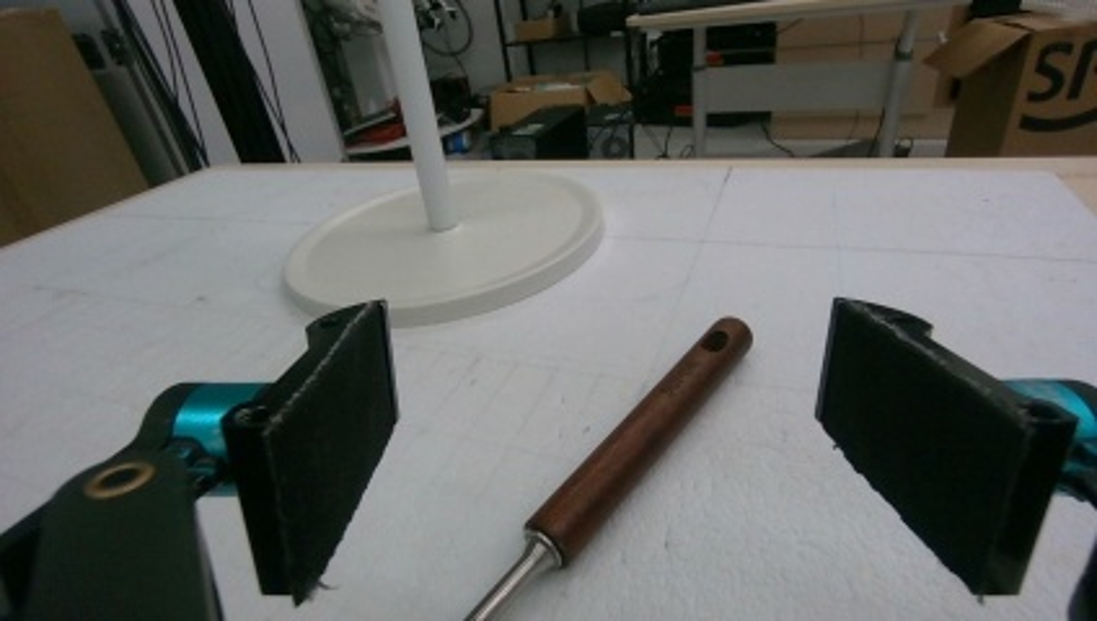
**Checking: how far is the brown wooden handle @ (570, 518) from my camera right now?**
approximately 162 millimetres

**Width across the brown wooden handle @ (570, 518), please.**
approximately 15 millimetres

